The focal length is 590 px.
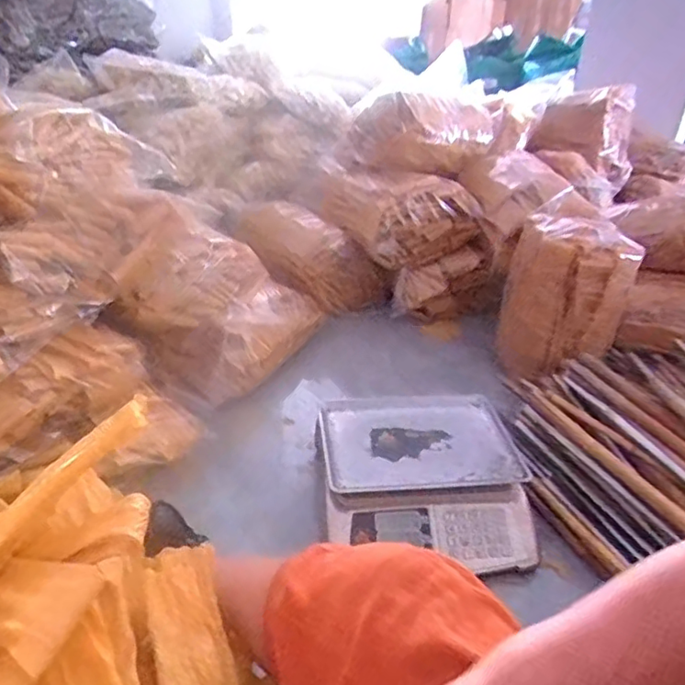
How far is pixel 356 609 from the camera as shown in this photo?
509 mm

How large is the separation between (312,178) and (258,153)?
39.9 centimetres

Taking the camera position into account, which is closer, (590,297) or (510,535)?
(510,535)

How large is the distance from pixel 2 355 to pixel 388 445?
66.4 cm

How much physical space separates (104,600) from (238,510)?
50.5 cm

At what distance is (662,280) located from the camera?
1.554 m

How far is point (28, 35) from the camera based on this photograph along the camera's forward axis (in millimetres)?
1901

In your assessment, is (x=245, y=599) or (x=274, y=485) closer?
(x=245, y=599)

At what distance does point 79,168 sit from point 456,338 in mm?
997

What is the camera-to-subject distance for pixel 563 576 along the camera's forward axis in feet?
3.088

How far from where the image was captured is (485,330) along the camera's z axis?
5.108 ft

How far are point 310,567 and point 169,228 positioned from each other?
2.655 ft

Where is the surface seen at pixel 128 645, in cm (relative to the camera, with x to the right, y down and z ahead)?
(-19.4, 27.4, 53.9)

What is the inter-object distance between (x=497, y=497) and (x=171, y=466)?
1.852ft

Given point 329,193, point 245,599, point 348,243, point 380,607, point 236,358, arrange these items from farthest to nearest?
point 329,193 > point 348,243 > point 236,358 > point 245,599 > point 380,607

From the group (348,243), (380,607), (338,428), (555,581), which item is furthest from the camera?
(348,243)

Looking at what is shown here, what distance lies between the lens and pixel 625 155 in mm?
1990

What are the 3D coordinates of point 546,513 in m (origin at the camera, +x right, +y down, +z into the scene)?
(0.358, 0.300, 1.041)

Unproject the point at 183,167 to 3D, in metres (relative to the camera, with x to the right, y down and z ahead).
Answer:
(-0.461, -0.506, 1.720)

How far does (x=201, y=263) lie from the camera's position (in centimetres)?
125.4

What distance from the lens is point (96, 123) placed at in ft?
3.833

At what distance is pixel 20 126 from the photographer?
1.007 metres

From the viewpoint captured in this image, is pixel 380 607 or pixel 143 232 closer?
pixel 380 607
